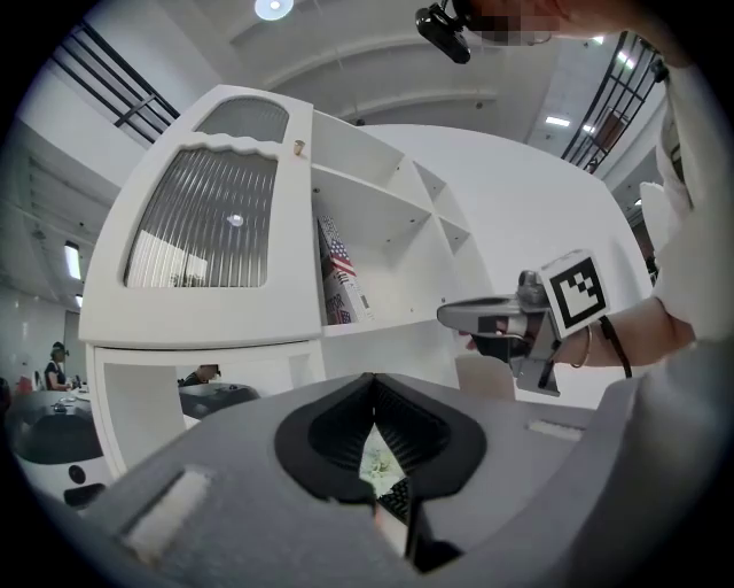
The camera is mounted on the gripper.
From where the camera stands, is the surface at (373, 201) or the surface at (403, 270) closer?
The surface at (373, 201)
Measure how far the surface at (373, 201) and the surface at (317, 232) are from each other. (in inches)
7.1 inches
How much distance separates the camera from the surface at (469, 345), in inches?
8.0 inches
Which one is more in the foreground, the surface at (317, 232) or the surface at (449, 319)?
The surface at (449, 319)
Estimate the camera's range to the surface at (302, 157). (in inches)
10.4 inches
